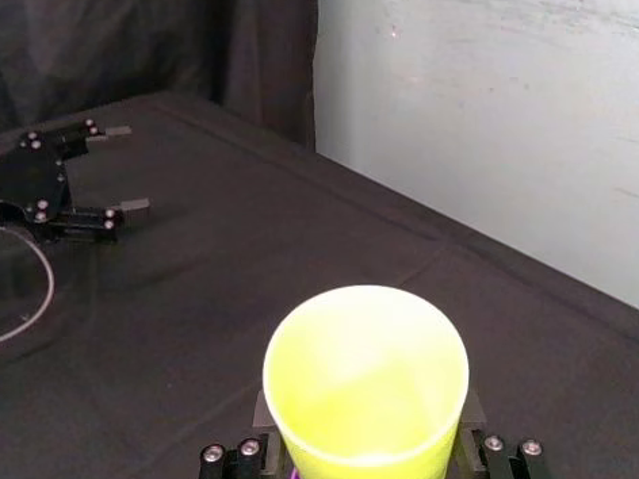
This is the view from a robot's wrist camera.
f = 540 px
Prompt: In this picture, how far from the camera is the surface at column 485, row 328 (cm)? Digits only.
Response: 40.2

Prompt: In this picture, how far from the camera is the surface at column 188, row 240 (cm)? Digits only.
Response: 51.6

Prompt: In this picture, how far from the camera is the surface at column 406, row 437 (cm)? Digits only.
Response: 19.2

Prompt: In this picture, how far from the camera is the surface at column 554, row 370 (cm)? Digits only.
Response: 36.6

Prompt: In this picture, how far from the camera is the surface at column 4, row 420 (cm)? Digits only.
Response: 35.4

